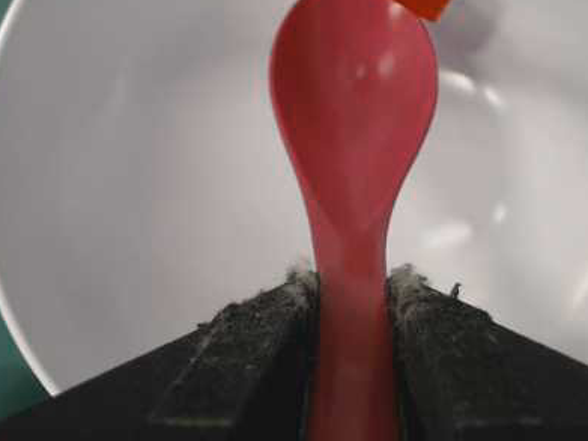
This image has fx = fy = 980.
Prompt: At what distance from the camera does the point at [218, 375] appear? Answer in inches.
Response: 4.0 inches

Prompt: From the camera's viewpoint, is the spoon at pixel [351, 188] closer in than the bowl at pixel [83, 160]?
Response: Yep

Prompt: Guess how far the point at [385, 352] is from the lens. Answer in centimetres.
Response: 13.6 centimetres

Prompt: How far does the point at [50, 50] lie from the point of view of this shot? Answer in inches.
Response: 8.9 inches

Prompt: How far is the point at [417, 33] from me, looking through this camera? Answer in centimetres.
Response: 17.1 centimetres

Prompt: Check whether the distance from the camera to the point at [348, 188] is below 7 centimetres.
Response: Nope

